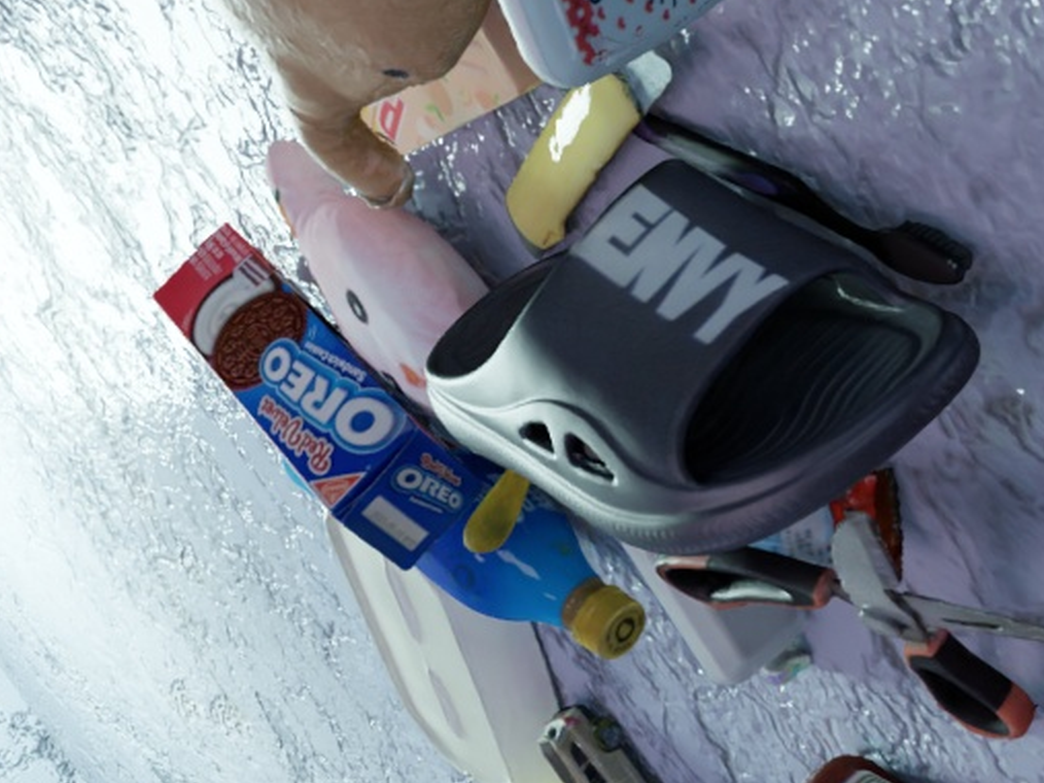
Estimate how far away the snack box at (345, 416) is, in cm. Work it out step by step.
Edges: (176, 270), (458, 534)
Real size across the view: about 17.8 cm
Size in the image = sqrt((458 - 176)^2 + (534 - 270)^2) = 386 px
Focal length: about 1890 px
Depth = focal length * real size / size in the image = 1890 * 17.8 / 386 = 87.2 cm
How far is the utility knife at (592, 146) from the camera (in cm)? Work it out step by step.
Edges: (652, 51), (524, 239)
Real size across the view: about 7.9 cm
Size in the image = sqrt((652 - 524)^2 + (239 - 51)^2) = 227 px
Depth = focal length * real size / size in the image = 1890 * 7.9 / 227 = 65.8 cm
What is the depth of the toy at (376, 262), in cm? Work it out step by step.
Edges: (270, 145), (457, 319)
Real size across the view: about 11.0 cm
Size in the image = sqrt((457 - 270)^2 + (319 - 145)^2) = 255 px
Depth = focal length * real size / size in the image = 1890 * 11.0 / 255 = 81.5 cm
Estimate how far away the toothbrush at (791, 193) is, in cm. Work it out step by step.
Edges: (632, 130), (968, 271)
Real size across the view: about 11.6 cm
Size in the image = sqrt((968 - 632)^2 + (271 - 130)^2) = 364 px
Depth = focal length * real size / size in the image = 1890 * 11.6 / 364 = 60.2 cm
